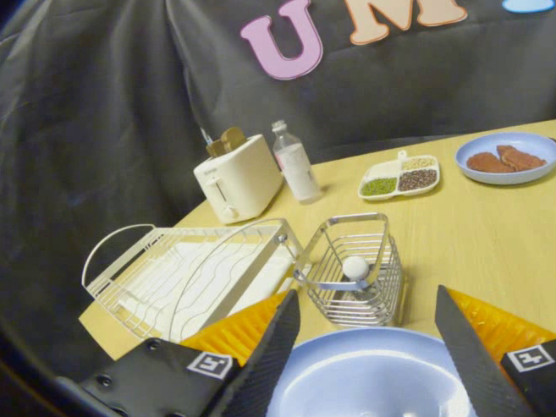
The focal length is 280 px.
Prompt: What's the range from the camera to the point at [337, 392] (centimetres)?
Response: 20.1 centimetres

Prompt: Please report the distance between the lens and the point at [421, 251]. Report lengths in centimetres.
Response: 31.5 centimetres

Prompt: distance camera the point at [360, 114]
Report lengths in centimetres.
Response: 75.2 centimetres

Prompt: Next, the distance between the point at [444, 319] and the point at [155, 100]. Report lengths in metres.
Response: 1.172 metres

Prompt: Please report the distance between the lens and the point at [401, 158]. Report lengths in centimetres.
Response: 52.6 centimetres

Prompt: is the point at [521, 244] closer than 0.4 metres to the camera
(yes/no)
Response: Yes

